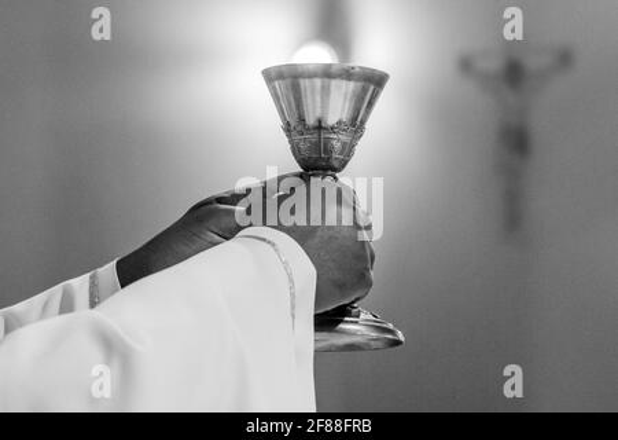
### Length of the chalice (longest side) (centimetres)?
23.0

### Depth to the chalice, please. Report lengths in centimetres.
114.9

